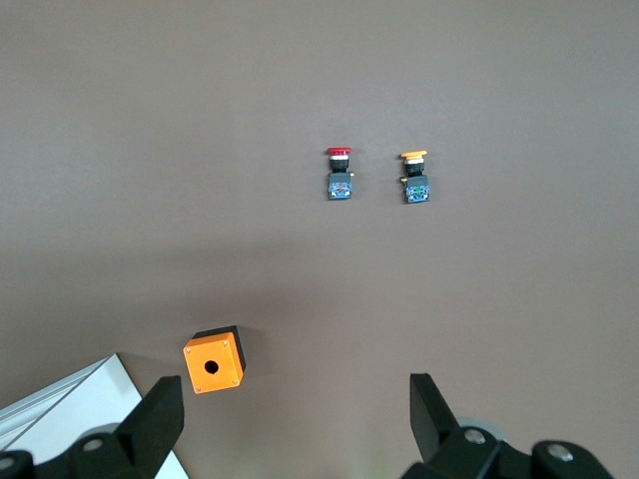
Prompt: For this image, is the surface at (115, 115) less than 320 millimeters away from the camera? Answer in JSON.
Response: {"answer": false}

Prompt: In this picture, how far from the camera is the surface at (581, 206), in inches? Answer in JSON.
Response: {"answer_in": 24.5}

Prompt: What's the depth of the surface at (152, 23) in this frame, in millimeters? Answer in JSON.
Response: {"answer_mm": 577}

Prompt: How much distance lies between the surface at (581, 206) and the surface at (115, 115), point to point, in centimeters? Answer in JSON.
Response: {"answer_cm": 75.6}

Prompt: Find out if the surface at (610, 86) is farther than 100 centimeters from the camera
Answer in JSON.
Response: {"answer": false}

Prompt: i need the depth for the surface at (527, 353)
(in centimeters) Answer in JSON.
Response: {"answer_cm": 65.8}

